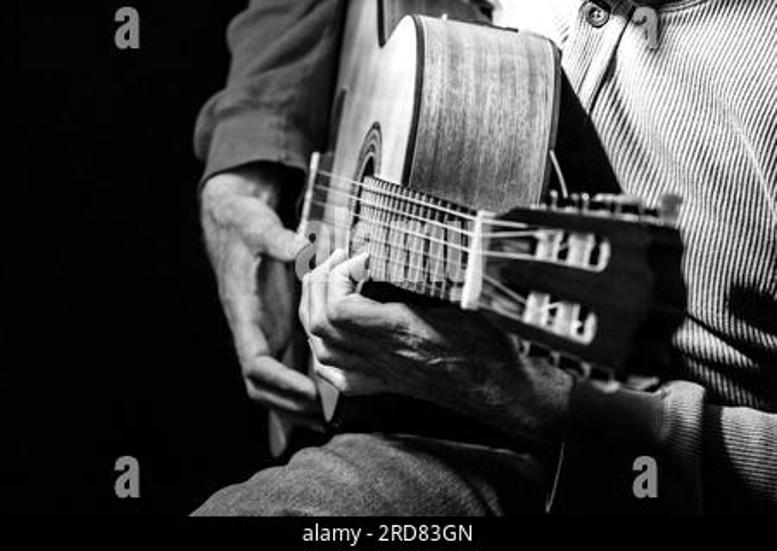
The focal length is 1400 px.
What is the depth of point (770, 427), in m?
0.926
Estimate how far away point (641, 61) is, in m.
0.953
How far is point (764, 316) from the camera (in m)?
0.955
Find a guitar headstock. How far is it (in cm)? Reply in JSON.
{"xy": [587, 278], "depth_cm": 74.6}
